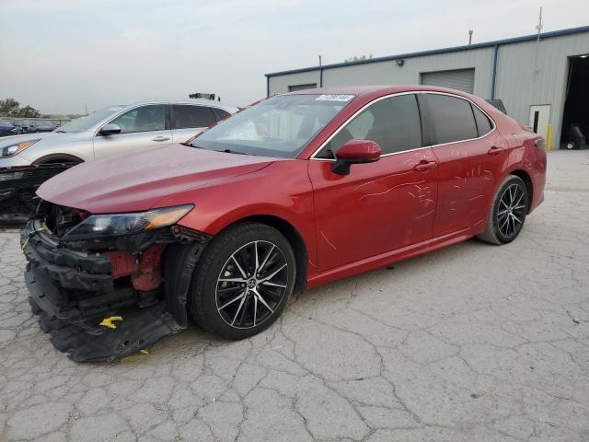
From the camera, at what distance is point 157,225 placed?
2.54 m

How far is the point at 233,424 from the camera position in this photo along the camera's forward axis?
88.5 inches

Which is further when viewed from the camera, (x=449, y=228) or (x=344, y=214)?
(x=449, y=228)

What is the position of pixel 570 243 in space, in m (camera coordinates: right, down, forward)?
(2.94, 0.24, 4.96)

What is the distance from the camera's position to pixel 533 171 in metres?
4.93

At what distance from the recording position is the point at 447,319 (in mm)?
3301

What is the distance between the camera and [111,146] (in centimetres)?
704

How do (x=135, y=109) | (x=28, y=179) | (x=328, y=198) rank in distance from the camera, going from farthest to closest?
1. (x=135, y=109)
2. (x=28, y=179)
3. (x=328, y=198)

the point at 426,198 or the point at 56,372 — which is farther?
the point at 426,198

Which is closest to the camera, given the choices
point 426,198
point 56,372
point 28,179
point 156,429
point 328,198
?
point 156,429

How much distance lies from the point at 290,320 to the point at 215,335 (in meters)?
0.56

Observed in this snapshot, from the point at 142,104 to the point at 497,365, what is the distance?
666 cm

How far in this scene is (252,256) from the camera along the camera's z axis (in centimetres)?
290

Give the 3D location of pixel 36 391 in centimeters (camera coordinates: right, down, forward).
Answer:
(-140, 92, 251)

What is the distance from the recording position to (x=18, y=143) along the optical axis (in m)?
6.59

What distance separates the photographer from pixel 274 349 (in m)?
2.92

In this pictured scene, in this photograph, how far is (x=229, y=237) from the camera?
2.78 metres

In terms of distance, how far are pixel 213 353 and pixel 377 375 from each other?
1.01 metres

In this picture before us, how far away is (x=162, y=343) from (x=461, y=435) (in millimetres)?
1847

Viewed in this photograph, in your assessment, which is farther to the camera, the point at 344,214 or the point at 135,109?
the point at 135,109

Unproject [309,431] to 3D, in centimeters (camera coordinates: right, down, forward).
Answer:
(7, 99, 219)

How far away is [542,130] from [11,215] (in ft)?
62.1

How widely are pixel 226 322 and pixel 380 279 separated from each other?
1.64 metres
